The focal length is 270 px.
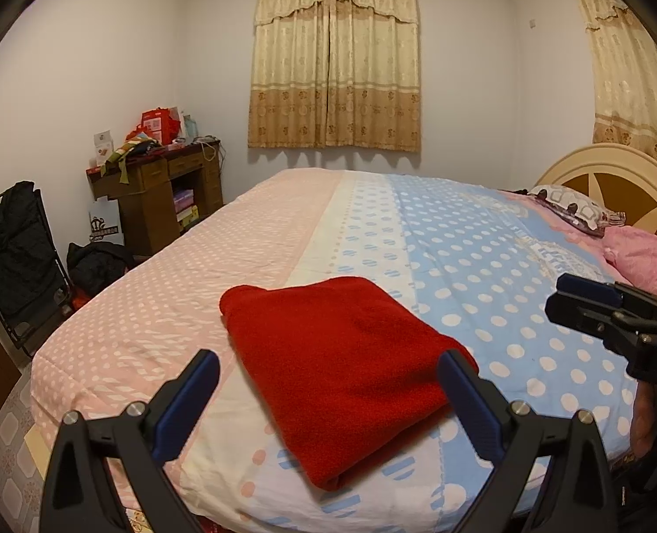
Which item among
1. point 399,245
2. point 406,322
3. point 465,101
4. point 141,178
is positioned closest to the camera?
point 406,322

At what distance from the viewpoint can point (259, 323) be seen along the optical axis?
261 millimetres

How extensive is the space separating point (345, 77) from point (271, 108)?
673mm

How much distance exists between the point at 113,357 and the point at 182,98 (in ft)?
9.205

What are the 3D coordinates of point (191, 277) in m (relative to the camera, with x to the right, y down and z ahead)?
(-0.238, 0.018, 0.423)

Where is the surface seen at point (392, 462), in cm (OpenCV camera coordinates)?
(5.2, 15.7, 17.0)

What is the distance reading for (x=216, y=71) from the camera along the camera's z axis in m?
1.875

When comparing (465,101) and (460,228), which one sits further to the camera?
(465,101)

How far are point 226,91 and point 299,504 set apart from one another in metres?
2.725

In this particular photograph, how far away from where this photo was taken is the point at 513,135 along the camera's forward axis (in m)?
1.718

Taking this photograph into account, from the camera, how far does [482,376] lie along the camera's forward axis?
0.245 metres

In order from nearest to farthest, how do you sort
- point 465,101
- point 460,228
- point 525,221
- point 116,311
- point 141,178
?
point 116,311
point 460,228
point 525,221
point 141,178
point 465,101

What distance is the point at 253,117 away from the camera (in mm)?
2027

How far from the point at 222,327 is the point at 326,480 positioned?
23.9 cm

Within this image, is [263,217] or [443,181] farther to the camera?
[443,181]

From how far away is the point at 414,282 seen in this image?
1.423 feet

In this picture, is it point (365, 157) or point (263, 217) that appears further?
point (365, 157)

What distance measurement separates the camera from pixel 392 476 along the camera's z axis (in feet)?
0.521

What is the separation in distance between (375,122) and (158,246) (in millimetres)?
1859

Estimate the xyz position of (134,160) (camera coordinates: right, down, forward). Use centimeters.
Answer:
(-122.2, -68.7, 127.4)

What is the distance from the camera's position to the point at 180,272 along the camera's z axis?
44.0 centimetres

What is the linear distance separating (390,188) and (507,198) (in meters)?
0.657

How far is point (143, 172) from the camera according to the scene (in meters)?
1.315
